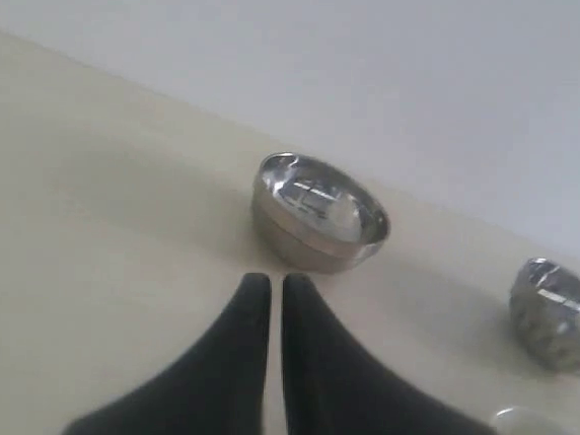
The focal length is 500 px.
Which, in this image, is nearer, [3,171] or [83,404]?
[83,404]

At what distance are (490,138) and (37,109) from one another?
0.563m

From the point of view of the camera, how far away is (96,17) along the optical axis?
59.5cm

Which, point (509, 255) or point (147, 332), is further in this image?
point (509, 255)

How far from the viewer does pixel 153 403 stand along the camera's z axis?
6.2 cm

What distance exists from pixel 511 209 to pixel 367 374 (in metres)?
0.761

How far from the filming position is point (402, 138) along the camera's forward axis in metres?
0.692

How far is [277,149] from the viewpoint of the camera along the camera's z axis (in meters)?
0.670

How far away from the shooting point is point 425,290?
54.7 centimetres

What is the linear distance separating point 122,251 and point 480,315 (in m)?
0.381

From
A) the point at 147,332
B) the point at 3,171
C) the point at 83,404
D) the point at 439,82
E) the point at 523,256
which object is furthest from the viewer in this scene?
the point at 523,256

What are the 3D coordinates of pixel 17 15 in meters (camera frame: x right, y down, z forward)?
(-0.330, -0.245, 0.596)

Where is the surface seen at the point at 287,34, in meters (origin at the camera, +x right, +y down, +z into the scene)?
(-0.003, -0.224, 0.603)

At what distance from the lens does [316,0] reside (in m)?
0.577

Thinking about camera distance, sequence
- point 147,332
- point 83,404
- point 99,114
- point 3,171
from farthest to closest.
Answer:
1. point 99,114
2. point 3,171
3. point 147,332
4. point 83,404

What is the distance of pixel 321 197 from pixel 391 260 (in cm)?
12.1

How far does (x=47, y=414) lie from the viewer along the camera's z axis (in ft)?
0.910

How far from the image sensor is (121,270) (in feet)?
1.254

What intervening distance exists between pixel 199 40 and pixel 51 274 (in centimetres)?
37.0

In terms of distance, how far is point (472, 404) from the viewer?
43.6 cm

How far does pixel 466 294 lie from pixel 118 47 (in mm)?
514

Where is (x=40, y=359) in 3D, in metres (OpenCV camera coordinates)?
(-0.148, 0.084, 0.300)

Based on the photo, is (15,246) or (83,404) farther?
(15,246)
